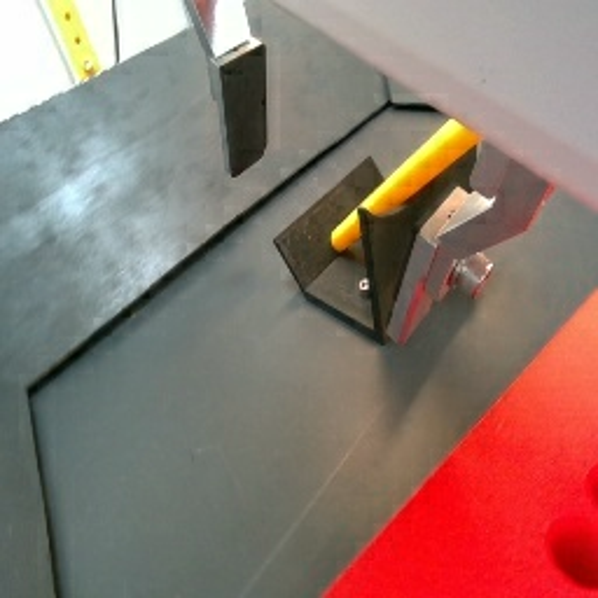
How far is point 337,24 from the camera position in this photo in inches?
3.13

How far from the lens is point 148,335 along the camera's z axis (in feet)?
1.08

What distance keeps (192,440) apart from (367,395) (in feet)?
0.38

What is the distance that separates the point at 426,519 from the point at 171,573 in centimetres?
13.5

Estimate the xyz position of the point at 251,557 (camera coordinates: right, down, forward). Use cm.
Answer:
(-2.0, 9.5, 17.9)

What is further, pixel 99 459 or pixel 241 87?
pixel 99 459

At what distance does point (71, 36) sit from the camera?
437 millimetres

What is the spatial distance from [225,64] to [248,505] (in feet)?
0.53

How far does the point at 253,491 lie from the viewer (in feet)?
0.66

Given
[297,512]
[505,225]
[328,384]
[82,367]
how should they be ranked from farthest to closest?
[82,367] → [328,384] → [297,512] → [505,225]

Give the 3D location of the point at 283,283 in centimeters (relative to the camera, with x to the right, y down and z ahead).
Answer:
(-0.7, -1.2, 32.0)

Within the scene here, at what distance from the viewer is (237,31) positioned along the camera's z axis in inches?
5.56

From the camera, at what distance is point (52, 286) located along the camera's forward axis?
342 mm

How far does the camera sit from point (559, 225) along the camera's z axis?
0.26 meters

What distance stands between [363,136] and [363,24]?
1.399 feet

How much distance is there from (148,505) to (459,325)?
208 millimetres

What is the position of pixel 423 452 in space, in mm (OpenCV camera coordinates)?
(68, 58, 187)

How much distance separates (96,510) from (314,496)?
138 millimetres

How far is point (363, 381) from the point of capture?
228 millimetres

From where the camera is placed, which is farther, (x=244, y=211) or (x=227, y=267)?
(x=244, y=211)

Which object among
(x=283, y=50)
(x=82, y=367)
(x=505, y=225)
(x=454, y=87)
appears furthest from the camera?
(x=283, y=50)

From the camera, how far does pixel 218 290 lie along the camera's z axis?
34.3 centimetres
